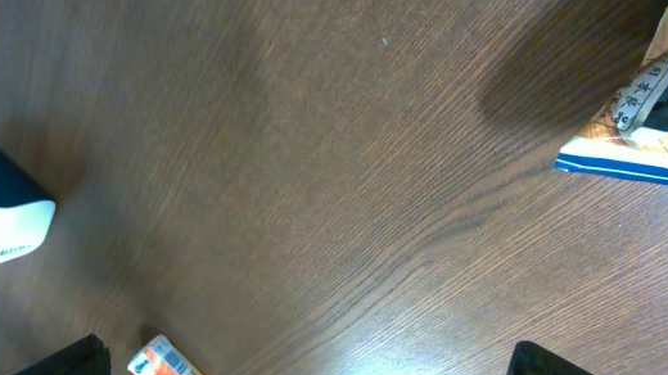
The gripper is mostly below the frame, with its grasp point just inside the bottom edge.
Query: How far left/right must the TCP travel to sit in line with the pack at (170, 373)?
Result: 0.141 metres left
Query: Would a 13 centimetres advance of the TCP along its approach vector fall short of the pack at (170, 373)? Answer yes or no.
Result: yes
